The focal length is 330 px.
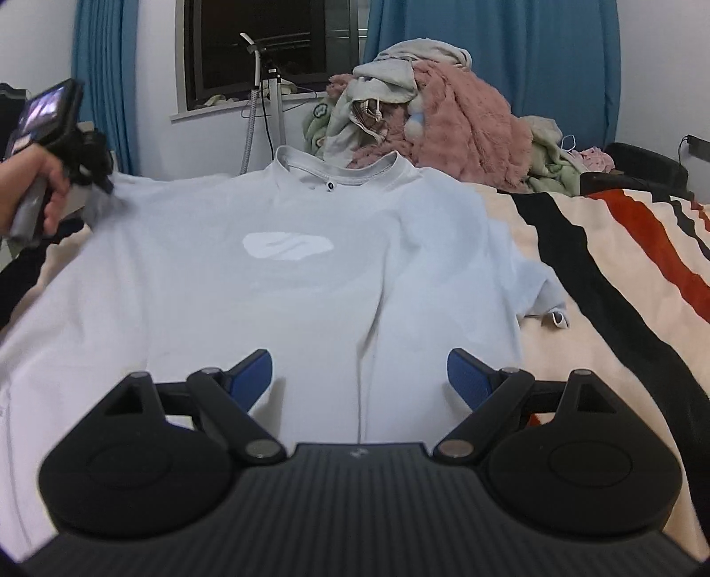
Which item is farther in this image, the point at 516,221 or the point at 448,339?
the point at 516,221

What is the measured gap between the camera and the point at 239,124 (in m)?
1.446

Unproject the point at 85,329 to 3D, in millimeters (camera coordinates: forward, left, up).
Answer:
(221, 254, -50)

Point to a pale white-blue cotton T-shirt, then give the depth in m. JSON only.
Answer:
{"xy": [275, 284], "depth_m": 0.278}

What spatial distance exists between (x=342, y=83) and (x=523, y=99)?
91.0 centimetres

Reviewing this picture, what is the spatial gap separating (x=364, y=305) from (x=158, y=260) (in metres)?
0.235

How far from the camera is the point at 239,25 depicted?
1.290m

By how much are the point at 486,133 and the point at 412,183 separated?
0.664 meters

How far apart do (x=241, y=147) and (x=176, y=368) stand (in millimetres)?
1557

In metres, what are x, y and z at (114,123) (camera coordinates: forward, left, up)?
(1.274, 1.349, 0.836)

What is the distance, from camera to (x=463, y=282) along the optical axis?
28.1 cm

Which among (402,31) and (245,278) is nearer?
(245,278)

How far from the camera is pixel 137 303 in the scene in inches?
10.09

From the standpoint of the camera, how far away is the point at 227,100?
1.433 m

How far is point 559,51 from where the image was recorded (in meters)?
1.156

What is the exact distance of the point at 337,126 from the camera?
108.0cm

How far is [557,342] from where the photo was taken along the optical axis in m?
0.248

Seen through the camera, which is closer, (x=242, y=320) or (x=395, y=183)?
(x=242, y=320)
